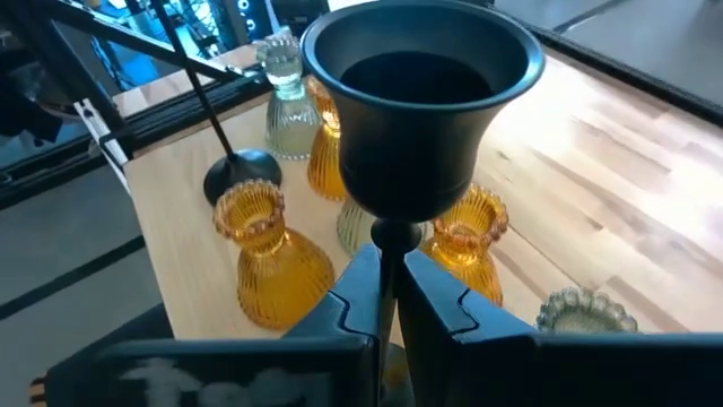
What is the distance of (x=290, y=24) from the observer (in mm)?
625

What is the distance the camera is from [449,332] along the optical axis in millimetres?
62

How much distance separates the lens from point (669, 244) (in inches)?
16.25

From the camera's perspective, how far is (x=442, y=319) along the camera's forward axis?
0.214ft

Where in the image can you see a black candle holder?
[420,107]

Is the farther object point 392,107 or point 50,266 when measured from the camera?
point 50,266

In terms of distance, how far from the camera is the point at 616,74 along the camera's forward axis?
0.604 meters

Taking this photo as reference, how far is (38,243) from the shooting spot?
5.173ft

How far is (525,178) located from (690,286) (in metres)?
0.205

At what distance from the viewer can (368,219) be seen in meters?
0.255

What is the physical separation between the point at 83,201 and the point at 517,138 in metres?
1.922

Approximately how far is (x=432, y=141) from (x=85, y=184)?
7.113 feet

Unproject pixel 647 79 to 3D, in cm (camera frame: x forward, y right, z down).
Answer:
(57.5, 45.5, -19.2)

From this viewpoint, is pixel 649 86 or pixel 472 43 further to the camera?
pixel 649 86

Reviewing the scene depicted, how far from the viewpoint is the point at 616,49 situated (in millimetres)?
2105

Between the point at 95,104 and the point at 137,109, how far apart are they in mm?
148

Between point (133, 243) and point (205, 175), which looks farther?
point (133, 243)

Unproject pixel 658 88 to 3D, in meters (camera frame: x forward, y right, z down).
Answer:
(0.564, 0.462, -0.174)
